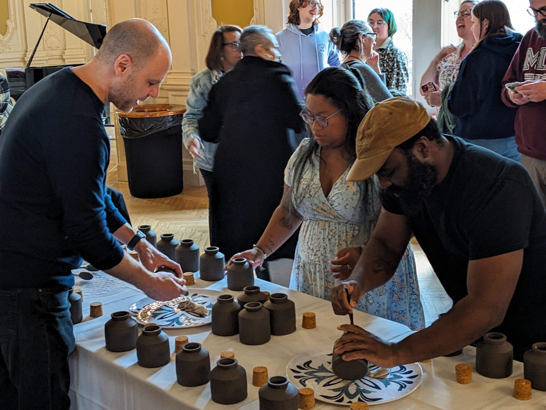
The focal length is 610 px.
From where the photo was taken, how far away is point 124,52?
1.75 metres

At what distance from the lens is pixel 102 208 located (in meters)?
1.75

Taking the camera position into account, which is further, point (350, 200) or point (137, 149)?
point (137, 149)

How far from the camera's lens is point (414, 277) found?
2338mm

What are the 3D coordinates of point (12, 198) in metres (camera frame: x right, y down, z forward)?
(-0.72, -0.02, 1.70)

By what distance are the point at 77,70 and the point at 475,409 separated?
1.39 m

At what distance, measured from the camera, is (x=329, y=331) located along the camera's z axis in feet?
6.10

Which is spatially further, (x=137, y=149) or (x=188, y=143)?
(x=137, y=149)

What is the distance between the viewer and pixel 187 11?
22.4 ft

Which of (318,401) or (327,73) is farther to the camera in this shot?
(327,73)

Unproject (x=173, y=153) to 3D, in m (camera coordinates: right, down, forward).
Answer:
(-1.11, -0.57, 6.78)

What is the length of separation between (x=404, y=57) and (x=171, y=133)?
2.81m

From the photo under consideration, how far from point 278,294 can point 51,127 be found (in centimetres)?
83

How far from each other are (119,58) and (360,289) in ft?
3.21

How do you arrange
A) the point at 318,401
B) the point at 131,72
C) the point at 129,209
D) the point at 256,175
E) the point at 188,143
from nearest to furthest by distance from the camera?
the point at 318,401, the point at 131,72, the point at 256,175, the point at 188,143, the point at 129,209

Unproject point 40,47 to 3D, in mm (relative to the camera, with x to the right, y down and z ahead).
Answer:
(-4248, -2872, 11148)

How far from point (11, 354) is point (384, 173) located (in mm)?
1165

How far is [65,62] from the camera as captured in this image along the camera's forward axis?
11.1 m

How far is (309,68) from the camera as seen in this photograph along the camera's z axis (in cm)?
513

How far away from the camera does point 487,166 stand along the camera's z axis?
1544 mm

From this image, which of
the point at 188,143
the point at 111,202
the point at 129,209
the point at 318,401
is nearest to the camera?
the point at 318,401

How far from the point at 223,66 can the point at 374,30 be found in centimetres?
165

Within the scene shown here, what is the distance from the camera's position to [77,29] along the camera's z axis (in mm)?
8000
